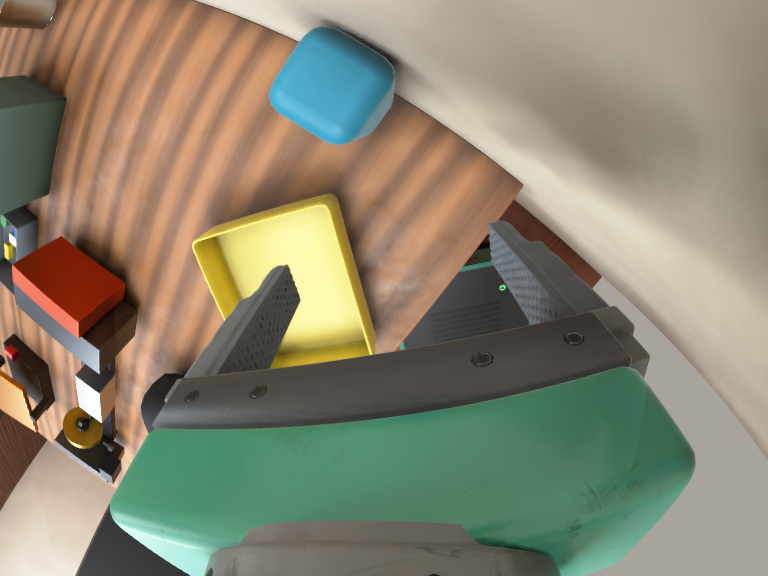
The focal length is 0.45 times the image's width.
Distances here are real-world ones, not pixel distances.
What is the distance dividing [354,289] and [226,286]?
7.13 inches

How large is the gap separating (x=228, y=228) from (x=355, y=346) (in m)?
0.240

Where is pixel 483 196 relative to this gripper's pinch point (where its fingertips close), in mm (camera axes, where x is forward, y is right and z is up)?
(212, 118, 98)

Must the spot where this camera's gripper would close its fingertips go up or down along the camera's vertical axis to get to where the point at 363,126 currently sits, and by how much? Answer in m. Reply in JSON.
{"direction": "up", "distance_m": 0.077}

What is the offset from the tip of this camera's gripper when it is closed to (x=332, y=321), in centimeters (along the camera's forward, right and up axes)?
(29.4, -7.6, -6.1)

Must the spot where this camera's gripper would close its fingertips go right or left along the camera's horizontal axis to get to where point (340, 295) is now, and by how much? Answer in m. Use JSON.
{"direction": "left", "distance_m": 0.062}

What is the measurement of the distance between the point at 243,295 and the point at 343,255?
0.606 ft

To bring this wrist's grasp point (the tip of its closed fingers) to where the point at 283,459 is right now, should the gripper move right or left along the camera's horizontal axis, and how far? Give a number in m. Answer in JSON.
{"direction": "left", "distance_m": 0.021}

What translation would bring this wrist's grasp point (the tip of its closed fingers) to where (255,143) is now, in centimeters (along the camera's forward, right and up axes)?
(18.6, -15.9, 16.1)

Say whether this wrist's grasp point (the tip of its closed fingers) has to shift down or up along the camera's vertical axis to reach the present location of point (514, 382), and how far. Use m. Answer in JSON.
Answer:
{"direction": "down", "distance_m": 0.031}

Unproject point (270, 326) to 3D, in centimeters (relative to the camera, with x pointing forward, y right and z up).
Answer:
(15.1, -5.2, -1.8)

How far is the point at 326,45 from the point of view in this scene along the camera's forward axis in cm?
14.6

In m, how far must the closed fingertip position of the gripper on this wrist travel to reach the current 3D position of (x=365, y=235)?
0.246

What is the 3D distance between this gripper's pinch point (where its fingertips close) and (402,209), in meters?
0.238

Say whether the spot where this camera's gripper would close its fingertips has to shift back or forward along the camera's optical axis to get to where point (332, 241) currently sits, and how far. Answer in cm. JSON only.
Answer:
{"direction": "forward", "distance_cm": 24.0}

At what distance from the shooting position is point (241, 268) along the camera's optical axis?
44.4 centimetres

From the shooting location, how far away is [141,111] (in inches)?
13.44

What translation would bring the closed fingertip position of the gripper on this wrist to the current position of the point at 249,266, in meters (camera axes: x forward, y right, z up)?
(0.257, -0.186, 0.016)

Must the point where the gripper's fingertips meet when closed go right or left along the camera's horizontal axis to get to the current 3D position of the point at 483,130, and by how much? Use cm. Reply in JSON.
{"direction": "right", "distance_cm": 6.8}

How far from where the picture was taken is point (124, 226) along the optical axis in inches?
16.42
